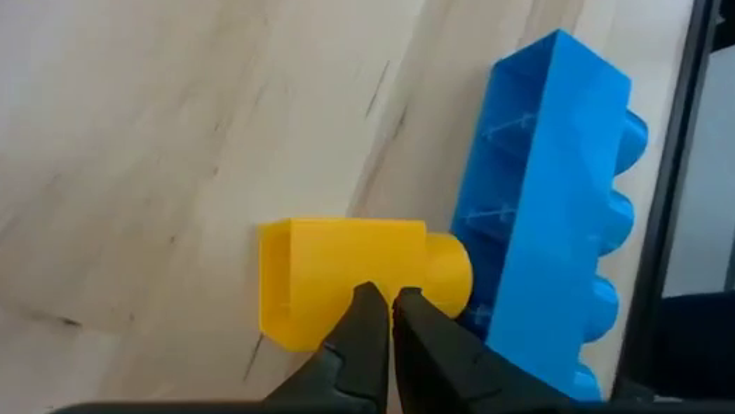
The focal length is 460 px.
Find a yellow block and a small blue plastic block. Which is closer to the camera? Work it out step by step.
Yellow block: at (324, 253), depth ≈ 10.5 cm
Small blue plastic block: at (543, 215), depth ≈ 13.8 cm
Compare the depths: 10.5 < 13.8
Answer: yellow block
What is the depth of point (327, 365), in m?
0.07
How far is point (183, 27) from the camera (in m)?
0.12
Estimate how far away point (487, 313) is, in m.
0.13
